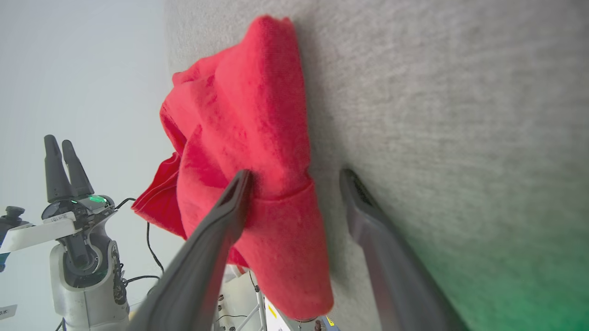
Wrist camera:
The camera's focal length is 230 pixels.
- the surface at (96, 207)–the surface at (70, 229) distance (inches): 1.6
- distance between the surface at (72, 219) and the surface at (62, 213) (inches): 0.5
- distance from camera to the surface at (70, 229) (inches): 9.3
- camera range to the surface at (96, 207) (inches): 10.7
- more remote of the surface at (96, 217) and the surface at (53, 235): surface at (96, 217)
